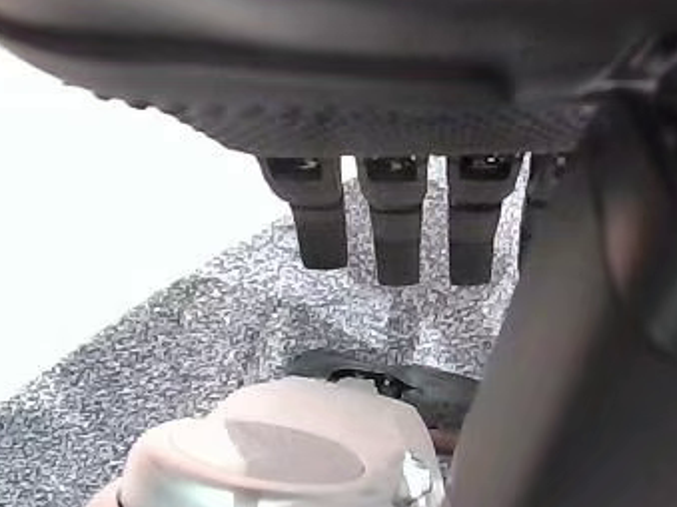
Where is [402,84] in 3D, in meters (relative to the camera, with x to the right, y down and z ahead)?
(0.007, -0.017, 0.062)

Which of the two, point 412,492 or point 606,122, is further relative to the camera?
point 412,492

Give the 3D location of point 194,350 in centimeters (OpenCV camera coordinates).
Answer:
(-11.1, 7.8, 49.4)

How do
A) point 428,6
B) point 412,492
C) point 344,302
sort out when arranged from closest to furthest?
point 428,6 < point 412,492 < point 344,302

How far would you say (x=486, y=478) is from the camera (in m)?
0.069

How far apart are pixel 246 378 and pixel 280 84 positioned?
1.453 feet

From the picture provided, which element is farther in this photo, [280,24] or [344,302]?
[344,302]

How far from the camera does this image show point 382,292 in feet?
1.612

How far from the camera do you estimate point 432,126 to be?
77 millimetres

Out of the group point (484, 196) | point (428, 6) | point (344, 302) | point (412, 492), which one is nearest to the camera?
point (428, 6)

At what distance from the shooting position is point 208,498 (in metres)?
0.174

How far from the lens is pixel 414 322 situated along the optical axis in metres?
0.488

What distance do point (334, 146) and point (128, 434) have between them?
0.456 meters

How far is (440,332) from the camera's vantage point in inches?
19.12

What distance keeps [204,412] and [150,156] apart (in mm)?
207

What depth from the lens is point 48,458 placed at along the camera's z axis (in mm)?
491

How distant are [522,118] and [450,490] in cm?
5.1

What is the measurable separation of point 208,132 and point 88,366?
0.455 metres

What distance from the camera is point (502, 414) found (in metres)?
0.066

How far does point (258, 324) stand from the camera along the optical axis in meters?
0.494

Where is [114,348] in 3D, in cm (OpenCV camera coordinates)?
(-17.2, 7.6, 49.8)

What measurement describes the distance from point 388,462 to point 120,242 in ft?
1.153

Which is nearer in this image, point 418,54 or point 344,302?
point 418,54
